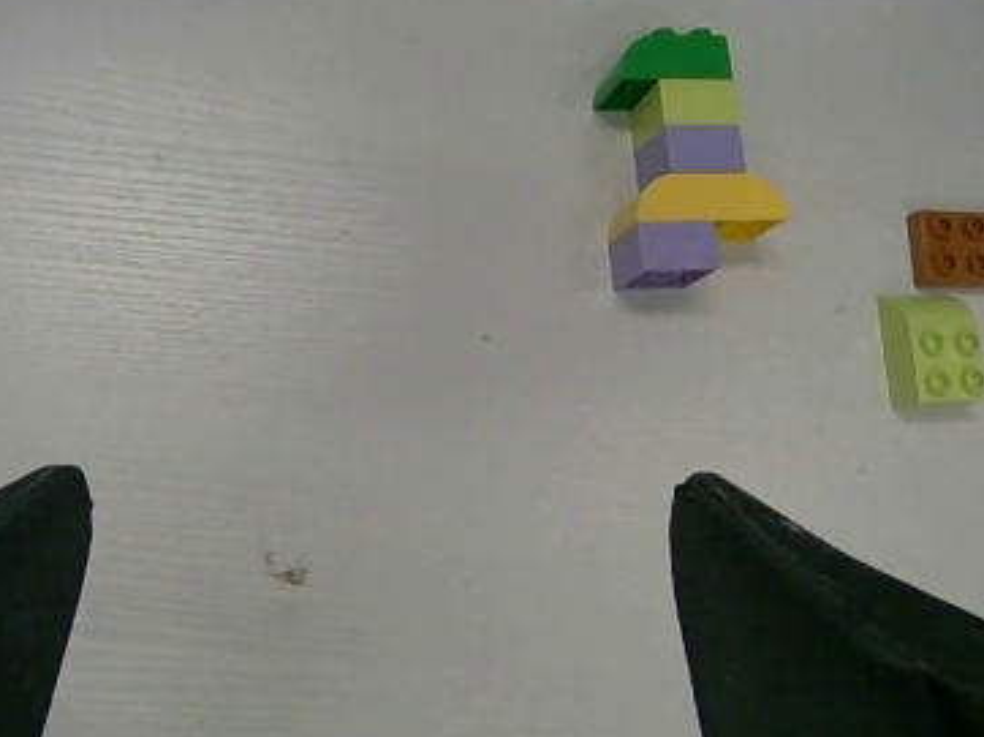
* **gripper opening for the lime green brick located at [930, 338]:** 0.038 m
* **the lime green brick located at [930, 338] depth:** 0.424 m
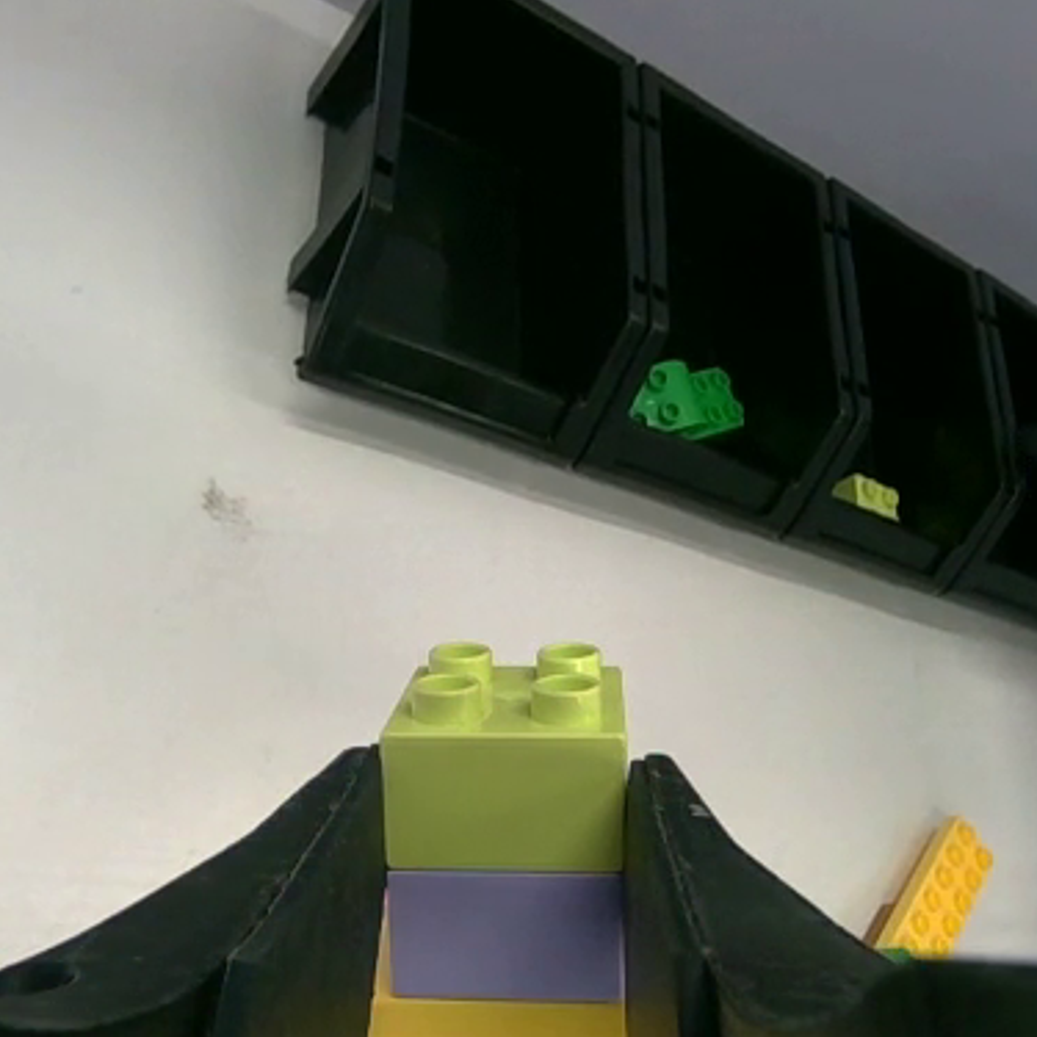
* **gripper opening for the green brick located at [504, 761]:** 0.030 m
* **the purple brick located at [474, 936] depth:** 0.141 m
